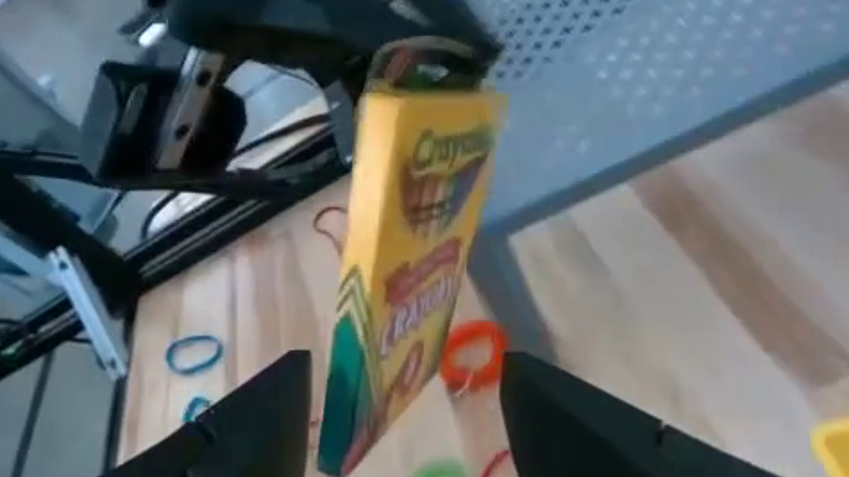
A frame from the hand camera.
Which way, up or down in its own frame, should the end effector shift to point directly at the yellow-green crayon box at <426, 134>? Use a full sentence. In the tool frame, pointing straight at the yellow-green crayon box at <426, 134> requires the gripper to move up.
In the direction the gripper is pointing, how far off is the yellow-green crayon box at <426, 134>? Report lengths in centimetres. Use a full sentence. The approach depth from the fingertips to the yellow-green crayon box at <426, 134> is about 1.6 cm.
